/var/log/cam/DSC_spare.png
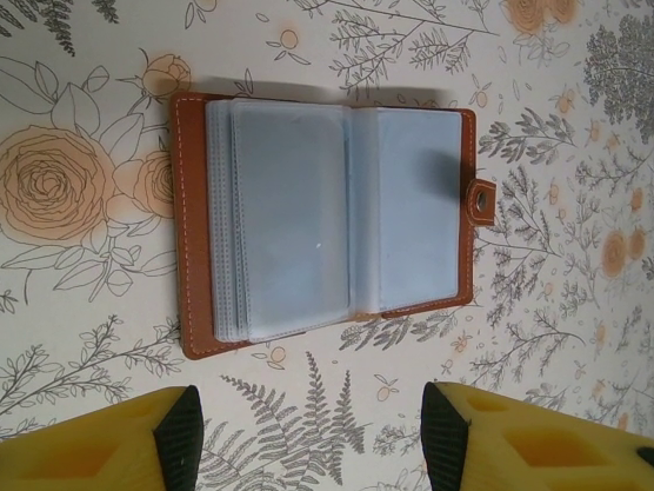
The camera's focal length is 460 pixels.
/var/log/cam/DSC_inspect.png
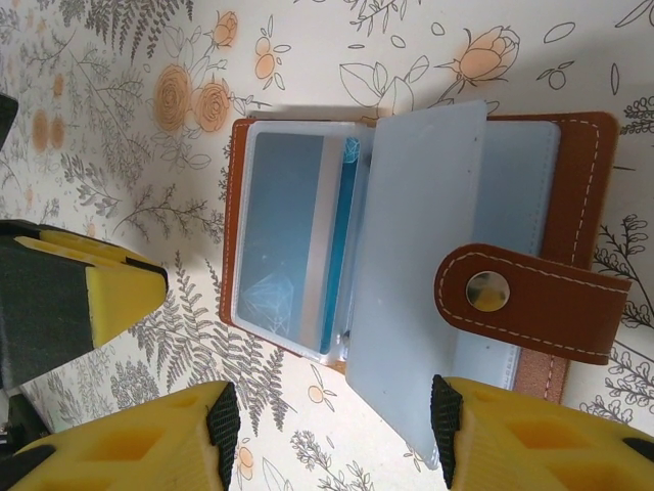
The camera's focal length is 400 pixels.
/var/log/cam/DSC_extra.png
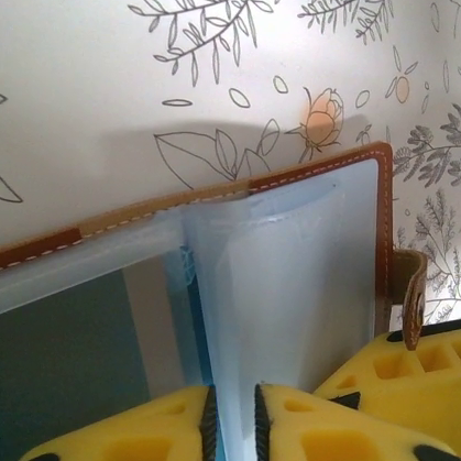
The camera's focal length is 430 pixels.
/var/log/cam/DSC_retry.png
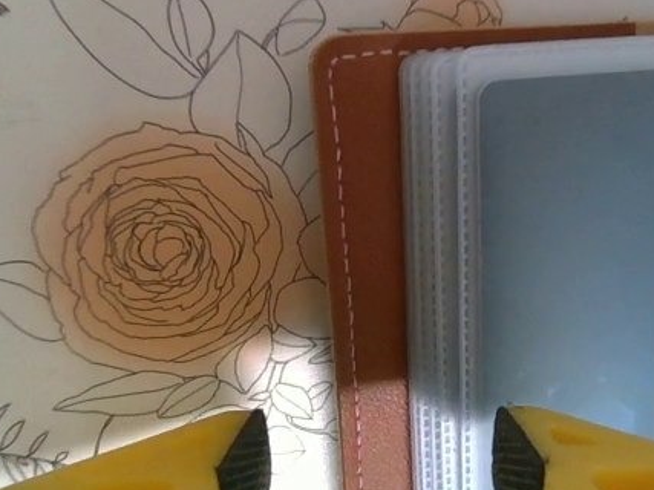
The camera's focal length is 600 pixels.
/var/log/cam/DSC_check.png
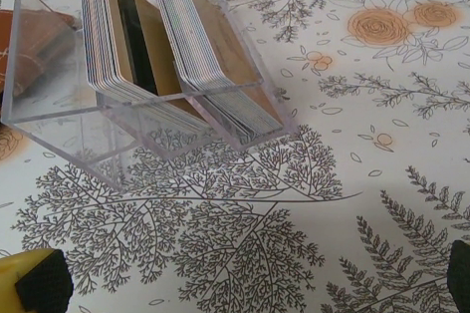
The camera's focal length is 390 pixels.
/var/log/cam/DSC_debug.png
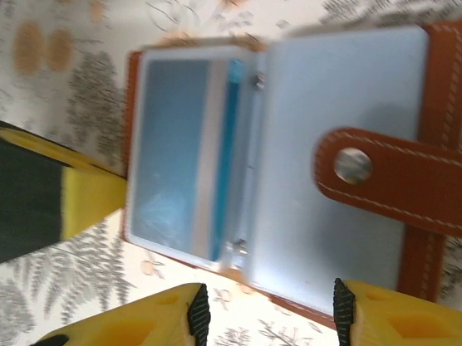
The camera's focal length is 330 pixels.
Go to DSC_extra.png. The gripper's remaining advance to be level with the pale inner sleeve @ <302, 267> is 3.9 centimeters.
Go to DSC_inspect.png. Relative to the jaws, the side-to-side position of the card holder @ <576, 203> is 6.4 centimeters right.
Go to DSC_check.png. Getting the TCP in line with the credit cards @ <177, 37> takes 3.5 centimeters left and 3.0 centimeters up.
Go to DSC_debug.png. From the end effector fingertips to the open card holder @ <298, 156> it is 5.0 centimeters.
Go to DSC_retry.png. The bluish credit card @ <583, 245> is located 4.8 centimeters from the end effector's fingertips.
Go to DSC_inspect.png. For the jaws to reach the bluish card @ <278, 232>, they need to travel 2.3 centimeters left, 0.4 centimeters up and 8.8 centimeters forward.
